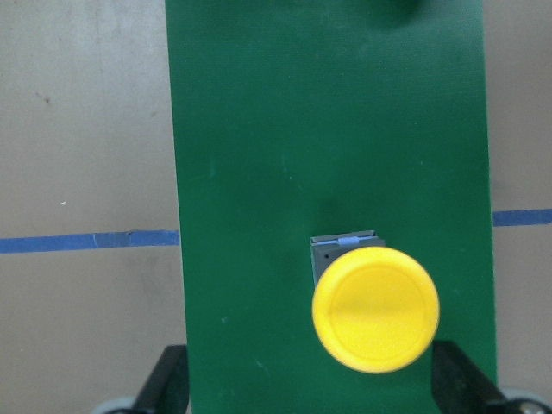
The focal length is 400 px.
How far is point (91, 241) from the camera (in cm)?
26.5
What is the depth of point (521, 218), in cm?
26.1
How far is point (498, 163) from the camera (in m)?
0.260
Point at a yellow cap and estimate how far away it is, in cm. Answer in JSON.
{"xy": [374, 301], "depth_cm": 13.1}
